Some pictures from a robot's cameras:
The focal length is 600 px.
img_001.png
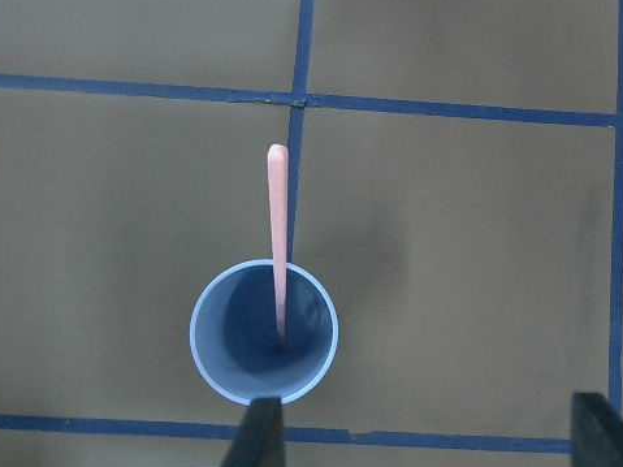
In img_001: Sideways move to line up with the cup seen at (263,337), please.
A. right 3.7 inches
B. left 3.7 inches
B.
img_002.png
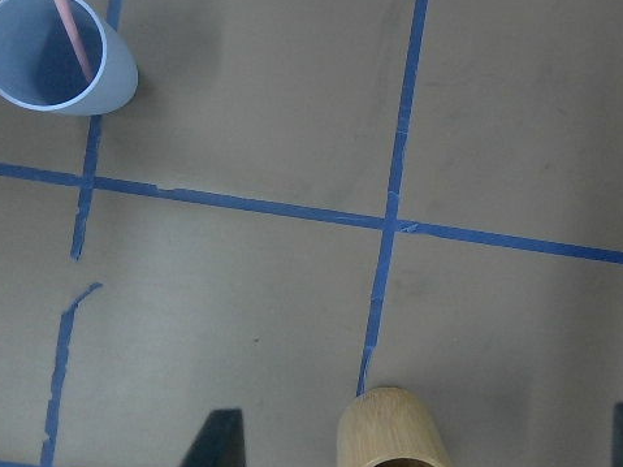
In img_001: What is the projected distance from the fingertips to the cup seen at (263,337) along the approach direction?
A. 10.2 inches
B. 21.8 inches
A.
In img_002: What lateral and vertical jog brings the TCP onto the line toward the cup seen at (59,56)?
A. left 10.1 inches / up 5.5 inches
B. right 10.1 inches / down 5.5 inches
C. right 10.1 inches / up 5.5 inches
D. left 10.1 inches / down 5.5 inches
A.
